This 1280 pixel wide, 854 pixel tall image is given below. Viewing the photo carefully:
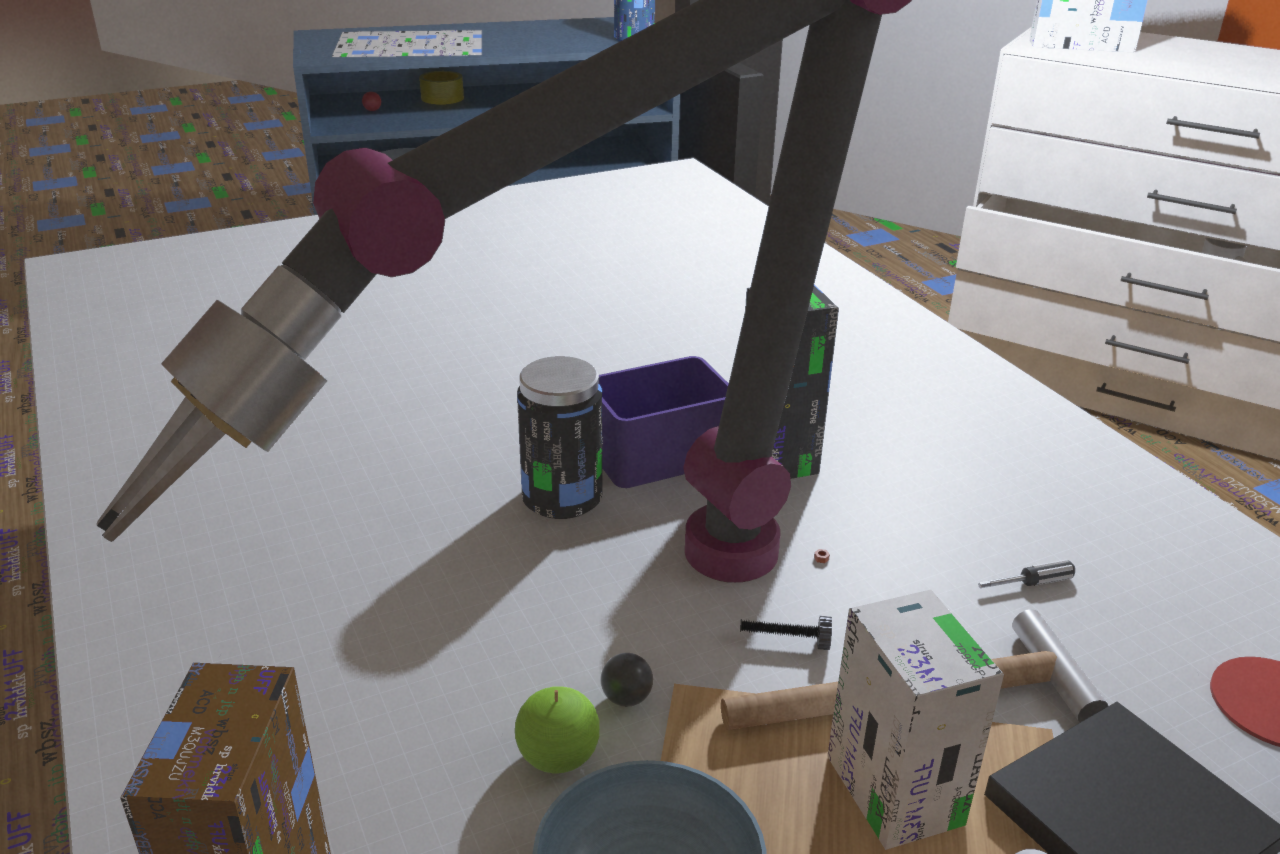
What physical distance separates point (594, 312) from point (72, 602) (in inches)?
29.40

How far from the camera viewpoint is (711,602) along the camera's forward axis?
1043mm

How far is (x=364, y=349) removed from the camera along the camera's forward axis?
1441 millimetres

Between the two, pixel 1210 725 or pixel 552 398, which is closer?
pixel 1210 725

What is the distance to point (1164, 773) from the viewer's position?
851 mm

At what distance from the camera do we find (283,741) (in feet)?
2.226

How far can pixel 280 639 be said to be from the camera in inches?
39.10

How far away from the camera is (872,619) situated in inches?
31.39

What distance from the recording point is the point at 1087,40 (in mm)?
2299

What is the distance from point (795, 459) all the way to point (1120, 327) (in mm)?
1436

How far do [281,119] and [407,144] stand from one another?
1834 mm

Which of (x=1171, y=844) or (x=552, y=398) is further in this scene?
(x=552, y=398)

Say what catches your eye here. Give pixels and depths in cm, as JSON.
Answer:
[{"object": "jar", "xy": [560, 436], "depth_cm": 108.7}, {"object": "ball", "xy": [626, 679], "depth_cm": 90.7}]

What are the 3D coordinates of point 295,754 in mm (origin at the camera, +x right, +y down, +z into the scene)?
(-211, 200, 701)

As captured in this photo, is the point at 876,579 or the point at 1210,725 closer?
the point at 1210,725

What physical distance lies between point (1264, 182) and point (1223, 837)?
5.659ft

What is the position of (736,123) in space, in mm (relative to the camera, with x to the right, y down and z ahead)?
(202, -636, 2402)

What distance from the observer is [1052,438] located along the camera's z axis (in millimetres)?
1288
